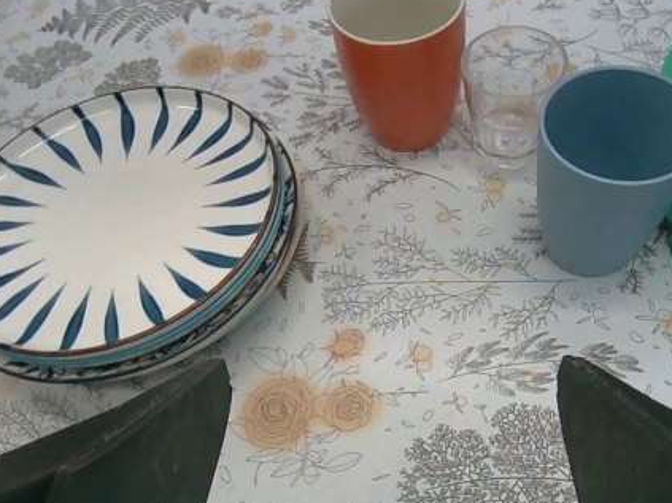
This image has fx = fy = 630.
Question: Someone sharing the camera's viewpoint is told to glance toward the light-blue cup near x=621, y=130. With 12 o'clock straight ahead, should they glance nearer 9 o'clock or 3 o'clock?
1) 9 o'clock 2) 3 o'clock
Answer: 2

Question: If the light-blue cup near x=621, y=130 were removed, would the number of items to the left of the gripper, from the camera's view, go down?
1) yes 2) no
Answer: 2

